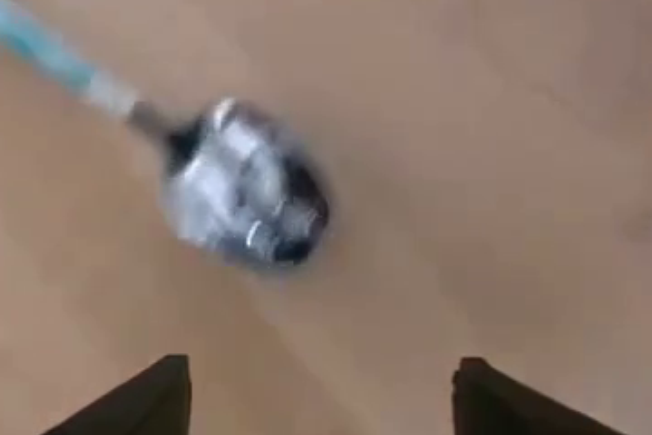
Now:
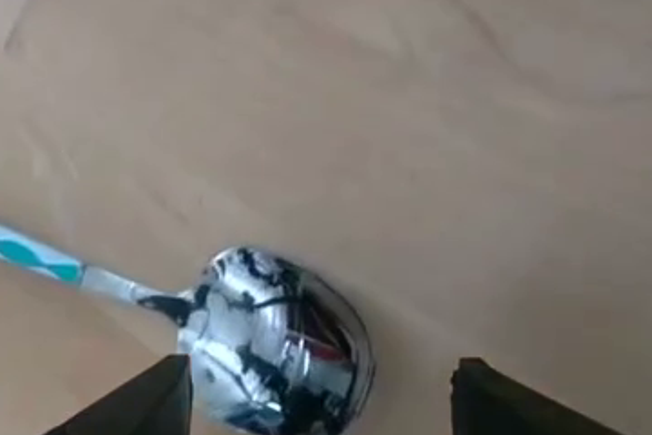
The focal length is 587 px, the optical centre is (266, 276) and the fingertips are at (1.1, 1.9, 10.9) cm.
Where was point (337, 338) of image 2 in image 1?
[322, 206]
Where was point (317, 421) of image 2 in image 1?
[286, 261]
